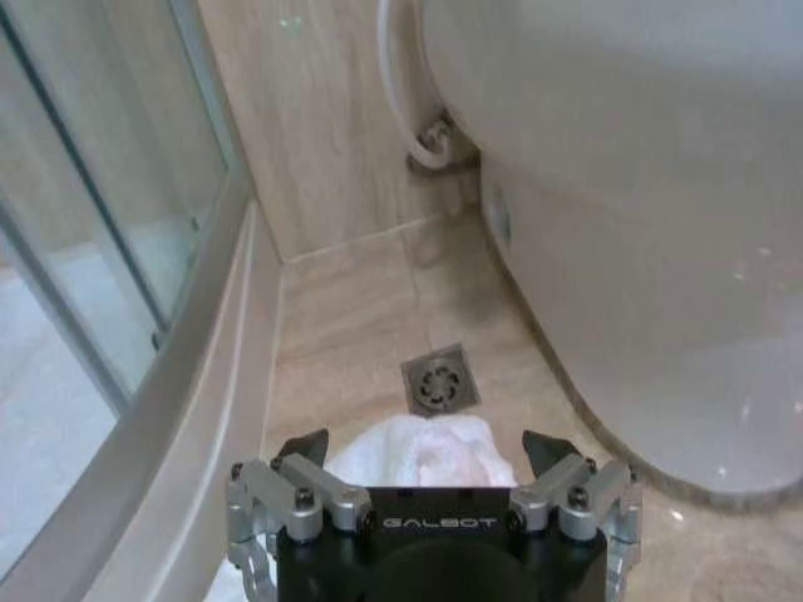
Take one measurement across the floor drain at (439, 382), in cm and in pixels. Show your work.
Real span ≈ 9.2 cm
Edge pixels: (405, 394), (471, 372)
Span in the image = √((471 − 405)² + (394 − 372)²) = 70 px
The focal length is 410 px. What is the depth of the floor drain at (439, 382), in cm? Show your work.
Distance from the camera = focal length × real span ÷ span in the image = 410 × 9.2 ÷ 70 = 53.9 cm
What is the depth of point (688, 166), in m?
0.24
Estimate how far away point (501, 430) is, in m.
0.49
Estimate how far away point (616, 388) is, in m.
0.40
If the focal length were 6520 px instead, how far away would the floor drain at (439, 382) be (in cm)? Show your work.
Distance from the camera = focal length × real span ÷ span in the image = 6520 × 9.2 ÷ 70 = 856.9 cm
